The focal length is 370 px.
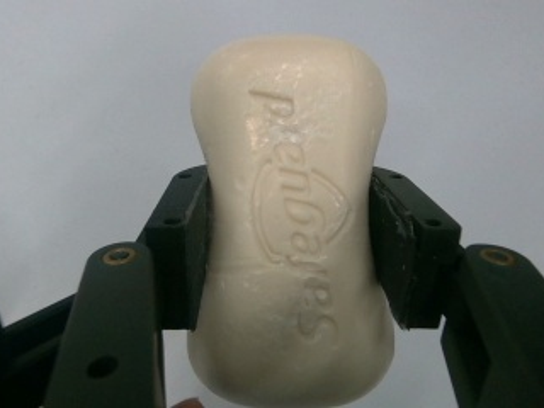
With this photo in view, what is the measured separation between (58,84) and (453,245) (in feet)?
0.711

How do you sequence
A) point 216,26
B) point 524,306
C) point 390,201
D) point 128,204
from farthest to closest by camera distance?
point 216,26, point 128,204, point 390,201, point 524,306

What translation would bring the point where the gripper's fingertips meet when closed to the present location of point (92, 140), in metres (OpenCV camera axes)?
(-0.100, -0.030, 0.090)

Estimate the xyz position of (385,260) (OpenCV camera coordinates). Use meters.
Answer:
(0.028, 0.014, 0.091)

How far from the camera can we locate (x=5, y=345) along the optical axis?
6.0 cm

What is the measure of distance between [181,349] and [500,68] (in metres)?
0.234

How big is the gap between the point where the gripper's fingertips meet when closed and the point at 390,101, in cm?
13.1

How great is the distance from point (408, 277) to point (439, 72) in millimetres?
176

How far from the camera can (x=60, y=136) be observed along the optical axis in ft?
0.648

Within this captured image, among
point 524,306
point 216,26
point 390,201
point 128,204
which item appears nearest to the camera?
point 524,306

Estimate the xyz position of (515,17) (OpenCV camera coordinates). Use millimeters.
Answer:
(146, -112, 223)

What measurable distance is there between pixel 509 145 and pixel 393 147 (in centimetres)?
6.5

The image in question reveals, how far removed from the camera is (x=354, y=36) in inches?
8.49

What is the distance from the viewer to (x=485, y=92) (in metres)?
0.212

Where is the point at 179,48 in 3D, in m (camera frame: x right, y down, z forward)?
(-0.053, -0.090, 0.211)

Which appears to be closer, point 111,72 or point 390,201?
point 390,201

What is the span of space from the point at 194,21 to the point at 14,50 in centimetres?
10.5

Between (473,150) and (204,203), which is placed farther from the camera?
(473,150)

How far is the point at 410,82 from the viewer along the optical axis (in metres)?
0.211

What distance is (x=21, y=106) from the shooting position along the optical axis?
201mm

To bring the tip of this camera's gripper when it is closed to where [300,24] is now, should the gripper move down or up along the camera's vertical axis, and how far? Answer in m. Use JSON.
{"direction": "up", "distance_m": 0.101}

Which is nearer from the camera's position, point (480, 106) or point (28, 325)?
point (28, 325)

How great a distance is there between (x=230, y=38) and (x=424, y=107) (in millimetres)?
118

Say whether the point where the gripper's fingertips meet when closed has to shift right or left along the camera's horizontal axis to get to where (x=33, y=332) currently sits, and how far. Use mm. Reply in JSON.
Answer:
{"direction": "left", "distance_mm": 46}

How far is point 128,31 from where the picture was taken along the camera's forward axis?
0.697 ft

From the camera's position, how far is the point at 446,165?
0.662ft

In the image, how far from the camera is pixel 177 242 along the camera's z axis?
0.076 m
